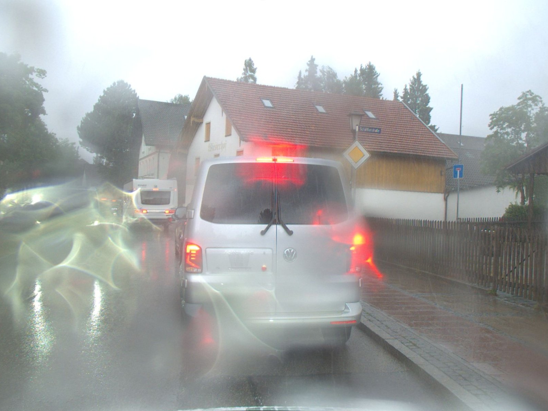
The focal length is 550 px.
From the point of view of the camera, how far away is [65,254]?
51.5ft

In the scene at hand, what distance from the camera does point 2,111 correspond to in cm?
2767

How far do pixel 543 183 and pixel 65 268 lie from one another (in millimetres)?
39608

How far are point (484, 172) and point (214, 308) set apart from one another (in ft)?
72.0

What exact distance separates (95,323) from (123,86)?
75.7m

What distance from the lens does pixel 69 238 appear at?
1578cm

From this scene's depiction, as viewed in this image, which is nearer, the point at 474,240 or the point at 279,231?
the point at 279,231

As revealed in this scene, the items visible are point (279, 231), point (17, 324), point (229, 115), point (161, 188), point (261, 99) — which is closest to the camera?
point (279, 231)

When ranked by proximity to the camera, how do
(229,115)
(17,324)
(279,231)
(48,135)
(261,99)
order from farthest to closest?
(48,135), (261,99), (229,115), (17,324), (279,231)

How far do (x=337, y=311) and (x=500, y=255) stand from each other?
468 cm

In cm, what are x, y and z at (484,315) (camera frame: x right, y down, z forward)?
(271, 135, 721)

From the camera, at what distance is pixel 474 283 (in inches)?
378

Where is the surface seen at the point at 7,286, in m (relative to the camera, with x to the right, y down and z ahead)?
(-4.84, 1.40, 9.92)

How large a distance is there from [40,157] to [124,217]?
19.5 m

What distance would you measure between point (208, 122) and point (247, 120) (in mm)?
6507

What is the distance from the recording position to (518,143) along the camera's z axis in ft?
91.0

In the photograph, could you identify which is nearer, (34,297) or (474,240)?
(34,297)

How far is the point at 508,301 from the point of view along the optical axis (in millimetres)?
8422

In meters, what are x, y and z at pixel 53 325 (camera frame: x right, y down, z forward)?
(-2.75, 1.43, 6.86)

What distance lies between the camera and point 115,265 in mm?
12874

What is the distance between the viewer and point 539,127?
27485 mm

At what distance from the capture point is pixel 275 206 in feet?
17.3

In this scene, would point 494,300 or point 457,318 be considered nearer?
point 457,318
